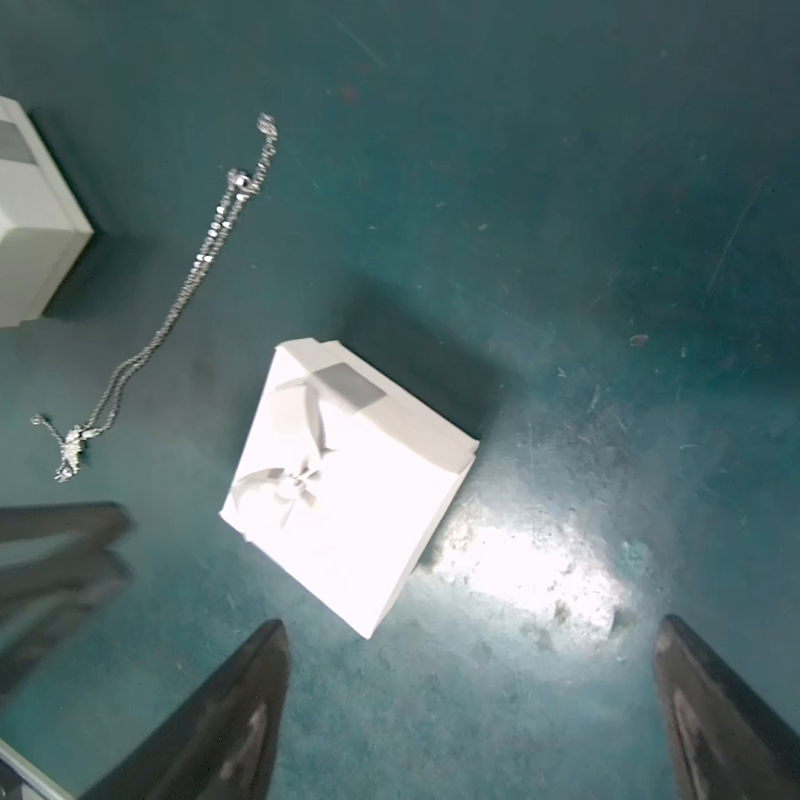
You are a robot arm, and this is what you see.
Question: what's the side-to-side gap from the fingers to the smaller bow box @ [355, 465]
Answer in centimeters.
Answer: left: 3.6 centimeters

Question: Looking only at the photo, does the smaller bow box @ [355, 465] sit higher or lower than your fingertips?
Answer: higher

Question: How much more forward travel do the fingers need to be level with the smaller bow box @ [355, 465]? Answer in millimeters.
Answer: roughly 58 millimeters

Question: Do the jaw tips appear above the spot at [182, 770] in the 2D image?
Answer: yes

